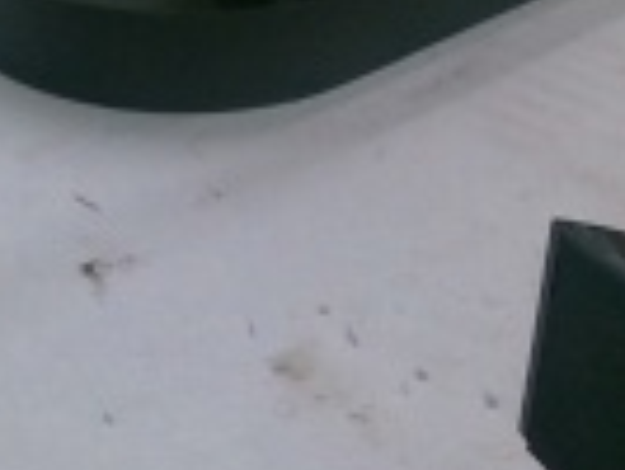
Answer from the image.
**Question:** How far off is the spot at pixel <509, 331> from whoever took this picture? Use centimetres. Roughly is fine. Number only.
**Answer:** 23

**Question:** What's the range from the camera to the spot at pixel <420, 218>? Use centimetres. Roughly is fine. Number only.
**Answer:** 25

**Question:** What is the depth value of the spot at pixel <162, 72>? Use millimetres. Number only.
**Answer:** 271

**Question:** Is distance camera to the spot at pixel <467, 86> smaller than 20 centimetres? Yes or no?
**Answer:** No

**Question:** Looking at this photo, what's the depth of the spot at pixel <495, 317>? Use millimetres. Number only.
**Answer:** 229

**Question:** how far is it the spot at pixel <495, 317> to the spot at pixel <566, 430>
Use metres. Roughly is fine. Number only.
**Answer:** 0.12

